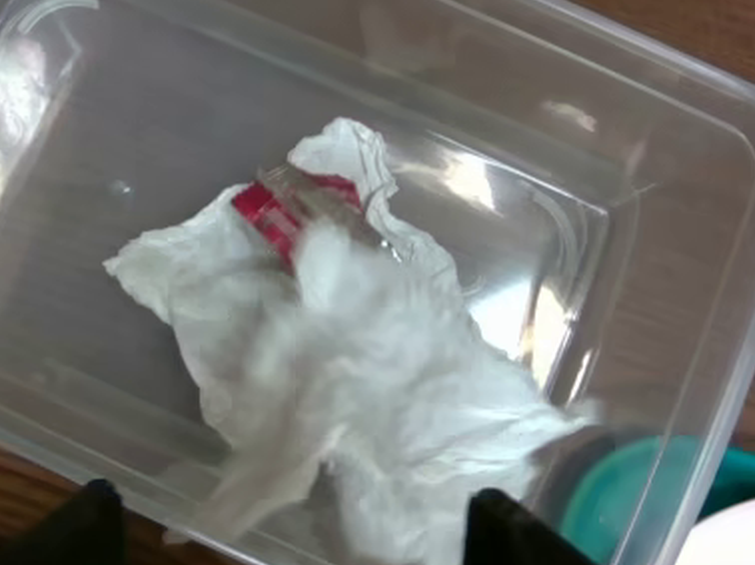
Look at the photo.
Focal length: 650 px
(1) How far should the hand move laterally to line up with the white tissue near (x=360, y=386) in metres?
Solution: Right 0.025 m.
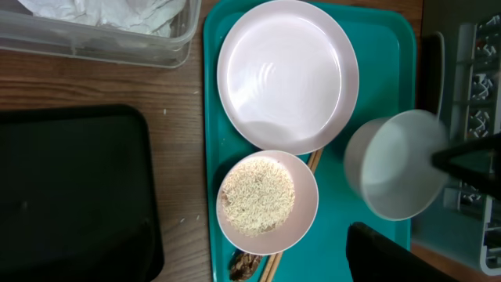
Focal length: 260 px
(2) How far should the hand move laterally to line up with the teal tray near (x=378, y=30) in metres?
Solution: Right 0.182 m.
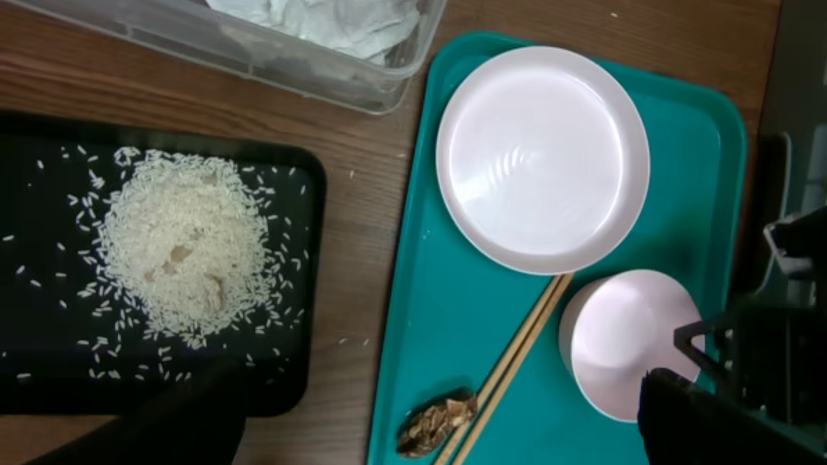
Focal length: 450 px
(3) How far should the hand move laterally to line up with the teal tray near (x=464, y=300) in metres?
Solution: Right 0.016 m.
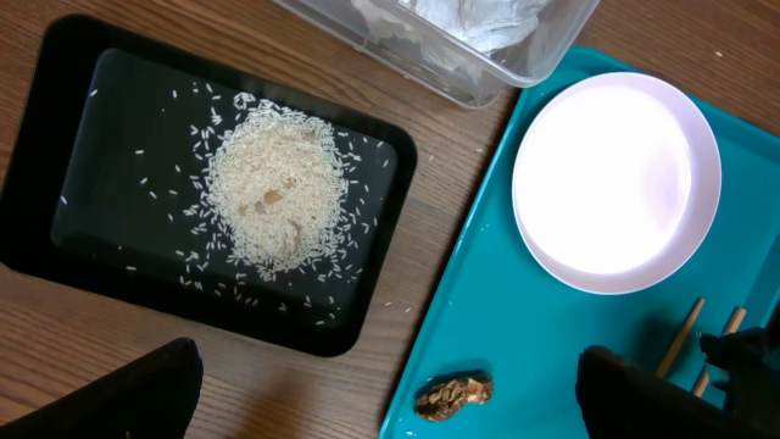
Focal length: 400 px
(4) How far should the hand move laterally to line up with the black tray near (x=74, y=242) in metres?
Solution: Left 0.254 m.
